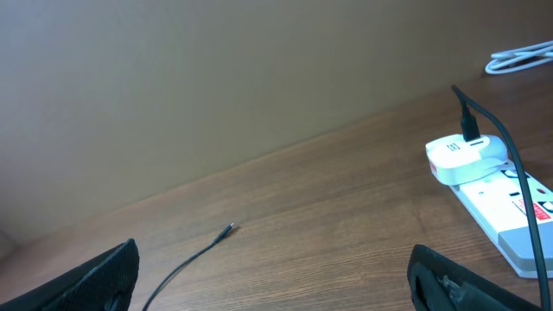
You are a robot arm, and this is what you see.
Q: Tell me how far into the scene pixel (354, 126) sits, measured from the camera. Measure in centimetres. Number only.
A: 58.0
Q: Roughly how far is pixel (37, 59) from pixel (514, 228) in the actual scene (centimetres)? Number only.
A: 83.8
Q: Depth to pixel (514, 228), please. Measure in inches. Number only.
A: 9.2
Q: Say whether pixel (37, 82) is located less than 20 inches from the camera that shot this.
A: No
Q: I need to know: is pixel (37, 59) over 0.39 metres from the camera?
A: Yes
